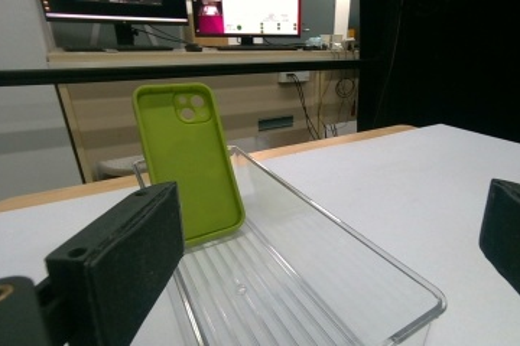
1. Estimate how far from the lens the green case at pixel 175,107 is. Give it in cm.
About 31 cm
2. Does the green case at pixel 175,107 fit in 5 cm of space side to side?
No
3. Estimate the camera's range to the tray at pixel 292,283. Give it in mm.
About 245 mm
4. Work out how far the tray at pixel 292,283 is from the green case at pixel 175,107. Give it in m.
About 0.20 m
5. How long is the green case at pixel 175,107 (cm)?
About 15 cm
